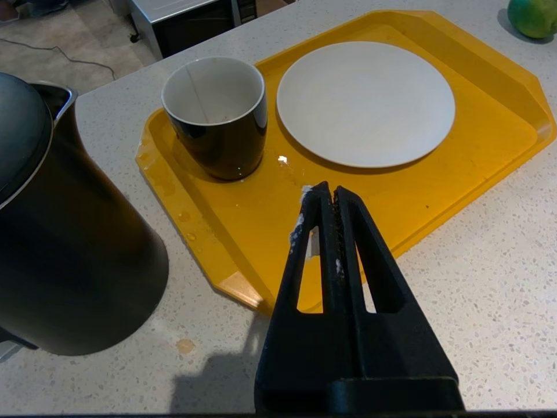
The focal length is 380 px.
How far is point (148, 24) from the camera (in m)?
1.485
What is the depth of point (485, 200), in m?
0.381
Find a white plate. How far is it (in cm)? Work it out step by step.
Pixel: (364, 97)
Endpoints: (277, 104), (454, 104)
Span in pixels = 454 − 277 = 177 px
Real span ≈ 20.0 cm
Depth = focal length × real span ÷ span in pixels = 380 × 20.0 ÷ 177 = 42.9 cm
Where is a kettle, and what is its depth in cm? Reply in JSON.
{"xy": [47, 256], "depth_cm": 20.3}
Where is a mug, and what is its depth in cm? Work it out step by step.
Pixel: (215, 87)
Endpoints: (210, 57), (219, 178)
Span in pixels = √((219 − 210)² + (178 − 57)²) = 121 px
Real span ≈ 11.2 cm
Depth = focal length × real span ÷ span in pixels = 380 × 11.2 ÷ 121 = 35.2 cm
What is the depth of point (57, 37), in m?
1.838
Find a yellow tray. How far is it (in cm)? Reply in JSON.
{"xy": [233, 218], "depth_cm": 36.8}
